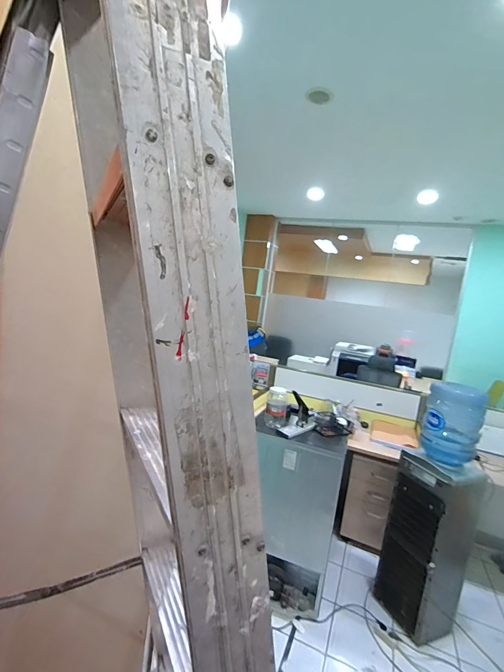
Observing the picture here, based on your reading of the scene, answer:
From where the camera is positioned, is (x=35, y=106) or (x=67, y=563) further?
(x=67, y=563)

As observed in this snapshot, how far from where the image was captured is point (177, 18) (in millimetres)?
210

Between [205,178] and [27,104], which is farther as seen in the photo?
[27,104]

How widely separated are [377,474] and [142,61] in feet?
8.13

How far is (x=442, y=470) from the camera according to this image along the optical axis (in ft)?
5.50

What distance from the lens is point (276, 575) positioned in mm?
1868

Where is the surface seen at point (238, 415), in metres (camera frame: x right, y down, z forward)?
(-0.011, 0.064, 0.267)

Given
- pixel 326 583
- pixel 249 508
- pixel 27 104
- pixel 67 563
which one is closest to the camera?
pixel 249 508

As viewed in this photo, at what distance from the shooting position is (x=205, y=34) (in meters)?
0.22

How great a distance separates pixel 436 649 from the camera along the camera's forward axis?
172.4 centimetres

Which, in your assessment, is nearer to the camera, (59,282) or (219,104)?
(219,104)

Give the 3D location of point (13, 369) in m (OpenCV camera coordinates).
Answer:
(-0.755, 0.105, 1.064)

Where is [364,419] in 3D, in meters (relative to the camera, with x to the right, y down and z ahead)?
(0.909, 0.675, 2.723)

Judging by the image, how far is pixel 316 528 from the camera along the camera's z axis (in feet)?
5.86

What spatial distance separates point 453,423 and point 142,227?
189.8 centimetres

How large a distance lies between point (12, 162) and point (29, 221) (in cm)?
67.5

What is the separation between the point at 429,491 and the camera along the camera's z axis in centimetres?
175.0

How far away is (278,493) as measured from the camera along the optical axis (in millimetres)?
1793

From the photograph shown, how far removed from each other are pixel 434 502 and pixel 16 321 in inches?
79.33

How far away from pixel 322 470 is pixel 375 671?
3.134ft

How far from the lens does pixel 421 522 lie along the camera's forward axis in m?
1.77

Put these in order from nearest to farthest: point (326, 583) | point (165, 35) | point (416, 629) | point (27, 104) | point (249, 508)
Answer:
1. point (165, 35)
2. point (249, 508)
3. point (27, 104)
4. point (416, 629)
5. point (326, 583)

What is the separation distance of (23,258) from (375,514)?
7.740 feet
